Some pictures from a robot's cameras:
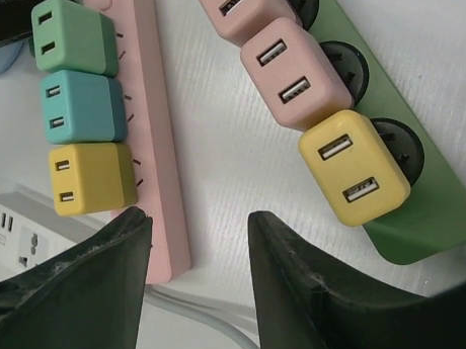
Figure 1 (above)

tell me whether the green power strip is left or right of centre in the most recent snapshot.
right
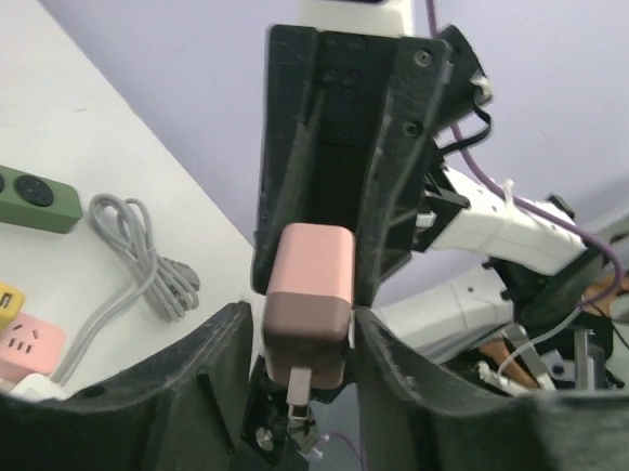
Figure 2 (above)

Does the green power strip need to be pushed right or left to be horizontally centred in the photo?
right
